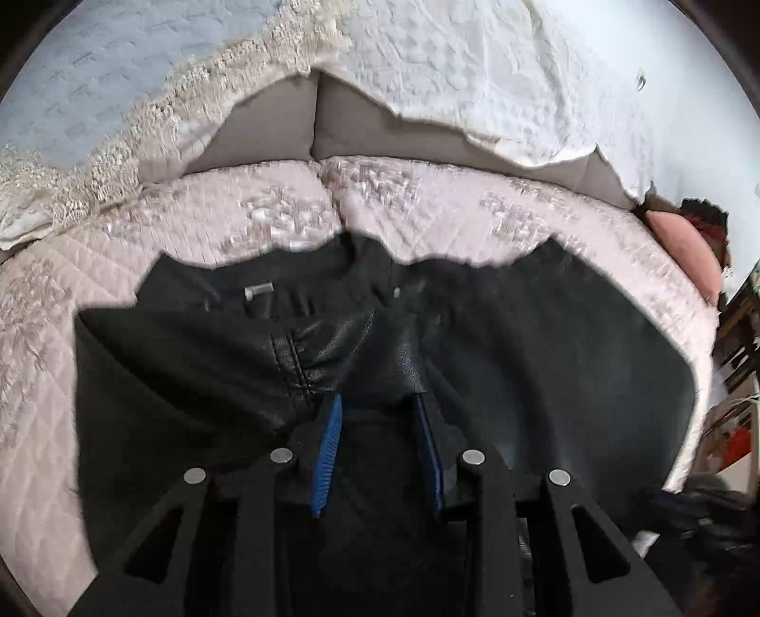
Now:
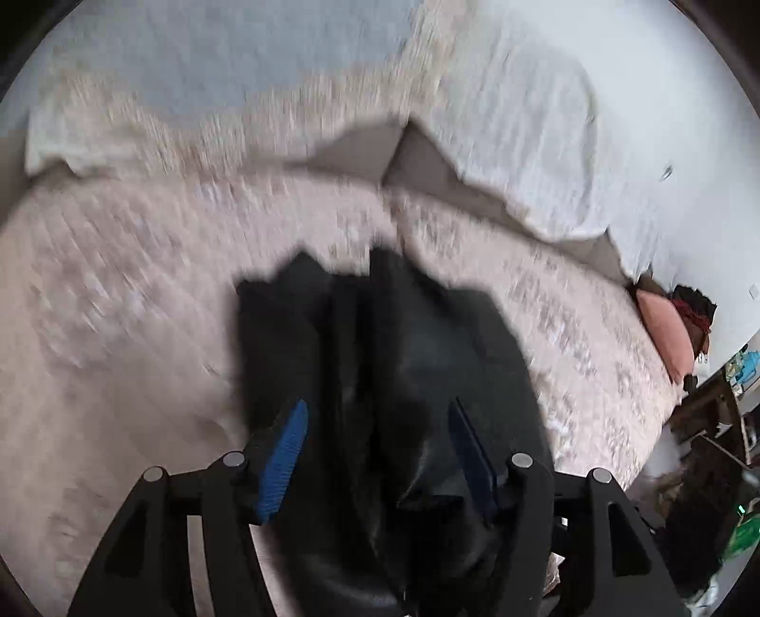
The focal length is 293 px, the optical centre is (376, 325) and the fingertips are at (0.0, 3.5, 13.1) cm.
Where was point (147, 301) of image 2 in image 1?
[38, 360]
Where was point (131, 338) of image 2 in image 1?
[26, 404]
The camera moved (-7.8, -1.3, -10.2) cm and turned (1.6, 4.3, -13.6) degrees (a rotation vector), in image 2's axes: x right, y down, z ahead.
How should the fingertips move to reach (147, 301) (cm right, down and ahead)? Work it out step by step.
Match in image 1: (38, 360)
Lens distortion: too large to triangulate
Depth ~ 18.4 cm
Right of the camera ~ -18.7 cm
Down from the camera ~ -2.0 cm
From the fingertips = (right, down, depth) - fingertips = (-18.7, -2.0, 18.4) - (0.0, 3.5, 13.1) = (-18.7, -5.5, 5.3) cm
Would the fingertips close on that exact spot? no
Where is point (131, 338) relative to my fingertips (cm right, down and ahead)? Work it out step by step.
Match in image 1: (26, 404)
Lens distortion: too large to triangulate
Depth ~ 16.1 cm
Right of the camera ~ -18.1 cm
Down from the camera ~ 1.0 cm
From the fingertips = (right, down, depth) - fingertips = (-18.1, 1.0, 16.1) - (0.0, 3.5, 13.1) = (-18.1, -2.5, 3.0) cm
Would the fingertips close on that exact spot? no
